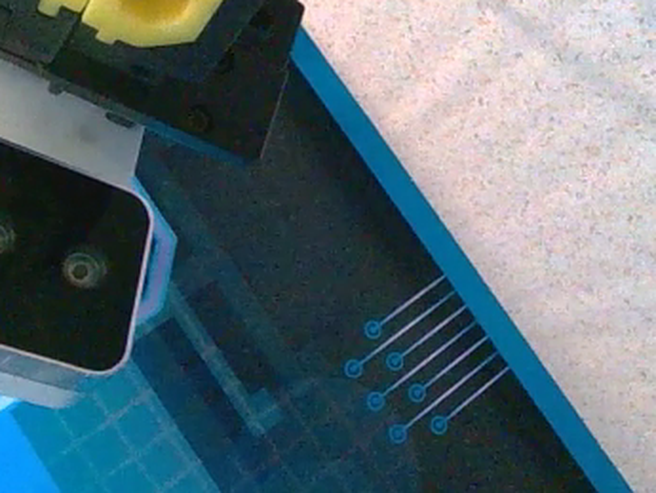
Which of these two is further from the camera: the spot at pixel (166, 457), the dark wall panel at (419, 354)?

the dark wall panel at (419, 354)

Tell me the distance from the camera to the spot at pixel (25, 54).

139 millimeters

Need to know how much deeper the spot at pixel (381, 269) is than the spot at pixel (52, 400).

612 millimeters

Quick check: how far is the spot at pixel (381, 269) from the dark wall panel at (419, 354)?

92 millimeters

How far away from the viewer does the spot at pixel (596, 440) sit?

705 millimeters

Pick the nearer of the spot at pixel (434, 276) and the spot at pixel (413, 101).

the spot at pixel (413, 101)

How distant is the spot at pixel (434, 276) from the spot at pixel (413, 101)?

209 millimeters

